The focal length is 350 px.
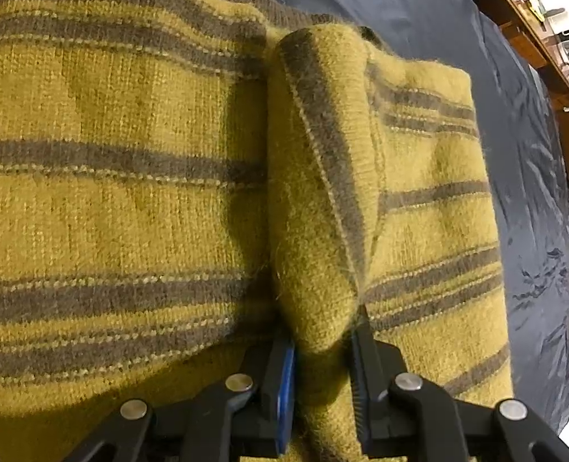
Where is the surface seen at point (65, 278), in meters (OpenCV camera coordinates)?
(-0.057, 0.012, 0.077)

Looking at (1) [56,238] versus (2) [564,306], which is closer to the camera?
(1) [56,238]

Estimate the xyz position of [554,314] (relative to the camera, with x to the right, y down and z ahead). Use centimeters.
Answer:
(33.9, 11.1, 33.5)

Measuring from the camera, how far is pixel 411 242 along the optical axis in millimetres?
124

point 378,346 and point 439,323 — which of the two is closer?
point 378,346

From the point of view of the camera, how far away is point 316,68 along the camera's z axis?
0.096 metres

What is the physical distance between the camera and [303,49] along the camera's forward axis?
3.79 inches

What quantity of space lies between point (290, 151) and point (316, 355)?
5.8 centimetres

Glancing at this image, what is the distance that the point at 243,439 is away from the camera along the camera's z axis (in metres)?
0.062

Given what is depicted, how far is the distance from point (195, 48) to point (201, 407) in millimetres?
102

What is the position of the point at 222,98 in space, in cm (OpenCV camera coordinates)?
(-2.0, -4.2, 10.4)

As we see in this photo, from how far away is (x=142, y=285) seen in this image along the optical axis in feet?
0.285

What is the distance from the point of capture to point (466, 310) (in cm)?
12.7

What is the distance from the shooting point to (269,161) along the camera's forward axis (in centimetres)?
10.3

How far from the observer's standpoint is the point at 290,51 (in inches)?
3.85

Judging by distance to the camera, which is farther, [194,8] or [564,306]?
[564,306]

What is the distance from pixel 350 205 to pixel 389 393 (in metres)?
0.051

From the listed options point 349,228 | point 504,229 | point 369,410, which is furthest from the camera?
point 504,229

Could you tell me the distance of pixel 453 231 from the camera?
13.2cm

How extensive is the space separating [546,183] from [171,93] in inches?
18.31

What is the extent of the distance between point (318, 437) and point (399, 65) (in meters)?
0.150

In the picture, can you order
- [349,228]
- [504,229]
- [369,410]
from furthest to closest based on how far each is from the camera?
[504,229] > [349,228] > [369,410]

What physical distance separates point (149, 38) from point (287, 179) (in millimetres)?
62
